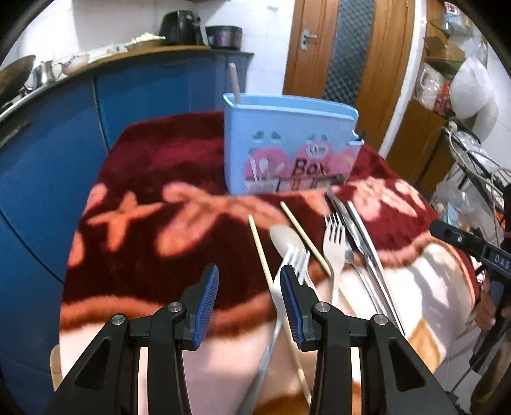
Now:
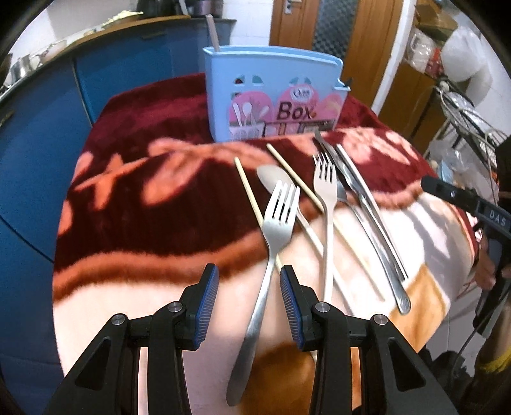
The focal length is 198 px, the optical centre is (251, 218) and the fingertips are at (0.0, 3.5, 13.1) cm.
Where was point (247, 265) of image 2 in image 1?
[255, 325]
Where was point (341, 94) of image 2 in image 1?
[355, 148]
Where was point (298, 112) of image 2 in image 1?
[313, 168]
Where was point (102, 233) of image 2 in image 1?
[115, 276]
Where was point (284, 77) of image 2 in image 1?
[302, 133]
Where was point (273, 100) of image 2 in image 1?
[289, 157]
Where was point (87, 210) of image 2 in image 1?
[99, 249]
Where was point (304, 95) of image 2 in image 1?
[319, 152]
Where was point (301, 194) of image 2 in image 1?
[311, 258]
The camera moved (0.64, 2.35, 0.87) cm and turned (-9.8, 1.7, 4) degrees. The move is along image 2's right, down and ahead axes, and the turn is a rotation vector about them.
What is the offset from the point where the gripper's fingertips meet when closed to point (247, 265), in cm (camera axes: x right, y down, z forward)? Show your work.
In image 1: (255, 325)
Lens distortion: too large to triangulate
Depth by eye ≈ 13.9 cm
Right of the camera = (x - centre x) * depth / focal length = (247 - 251) * 13.9 / 198 = -0.3 cm
Down from the camera = (y - centre y) * depth / focal length = (265 - 218) * 13.9 / 198 = 3.3 cm
Offset = (right, down, depth) - fingertips = (-0.3, 3.3, 13.9) - (0.0, 3.5, 13.1) = (-0.3, -0.2, 0.8) cm
Would the fingertips close on that exact spot? maybe
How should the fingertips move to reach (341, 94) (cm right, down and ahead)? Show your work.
In image 1: (355, 148)
Lens distortion: too large to triangulate
Depth by eye ≈ 20.8 cm
Right of the camera ≈ 12.2 cm
Down from the camera ≈ -16.8 cm
Offset = (right, down, depth) - fingertips = (12.2, -16.8, 20.8) - (0.0, 3.5, 13.1) = (12.2, -20.3, 7.7) cm
Would the fingertips close on that exact spot? no
